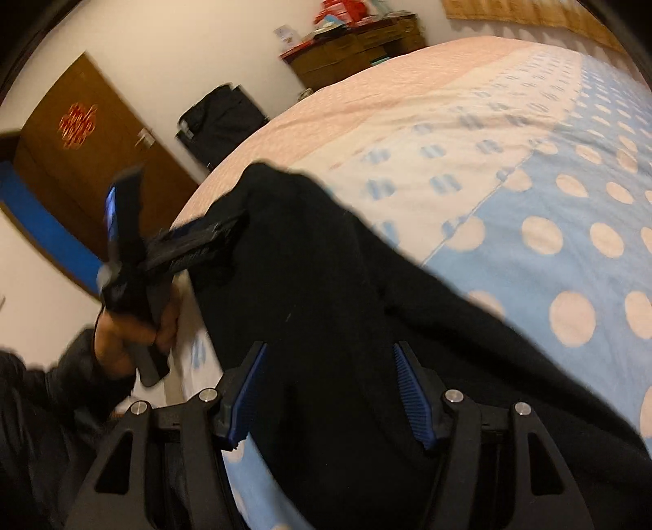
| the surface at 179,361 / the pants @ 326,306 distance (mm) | 152 |
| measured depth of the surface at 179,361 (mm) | 191 |
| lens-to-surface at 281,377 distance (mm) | 141 |
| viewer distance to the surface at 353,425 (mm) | 106 |
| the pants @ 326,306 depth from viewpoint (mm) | 150 |
